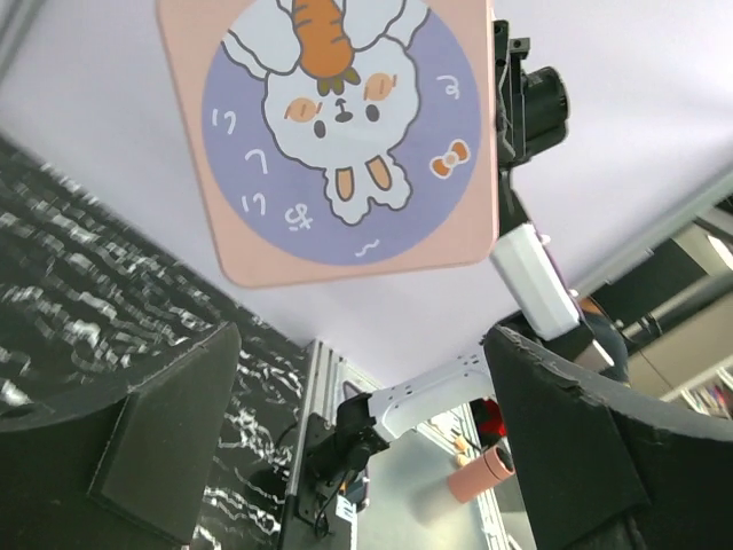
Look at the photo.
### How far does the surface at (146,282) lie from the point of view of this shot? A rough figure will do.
Approximately 720 millimetres.

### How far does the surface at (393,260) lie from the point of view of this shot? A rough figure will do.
Approximately 281 millimetres.

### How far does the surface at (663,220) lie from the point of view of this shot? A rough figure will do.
Approximately 839 millimetres.

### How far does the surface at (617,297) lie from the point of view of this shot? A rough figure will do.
Approximately 1010 millimetres.

